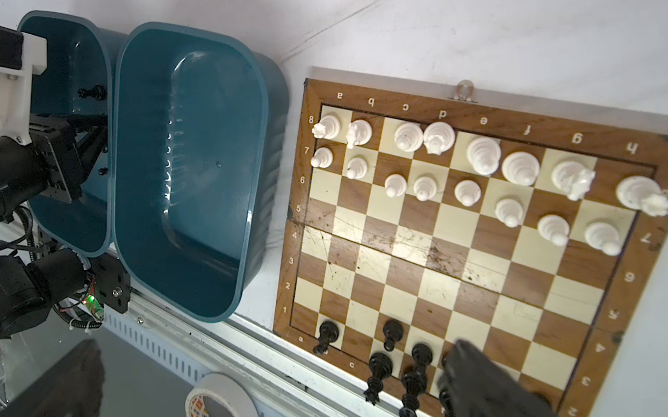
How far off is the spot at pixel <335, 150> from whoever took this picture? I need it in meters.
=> The camera is 0.294 m from the spot at pixel <335, 150>.
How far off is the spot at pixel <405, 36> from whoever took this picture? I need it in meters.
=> The camera is 0.266 m from the spot at pixel <405, 36>.
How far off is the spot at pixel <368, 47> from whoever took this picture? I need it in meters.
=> The camera is 0.276 m from the spot at pixel <368, 47>.
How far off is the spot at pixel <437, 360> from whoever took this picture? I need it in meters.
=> The camera is 0.318 m from the spot at pixel <437, 360>.
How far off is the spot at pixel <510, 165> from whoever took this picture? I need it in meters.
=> The camera is 0.252 m from the spot at pixel <510, 165>.
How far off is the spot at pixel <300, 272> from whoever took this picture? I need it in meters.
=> The camera is 0.340 m from the spot at pixel <300, 272>.
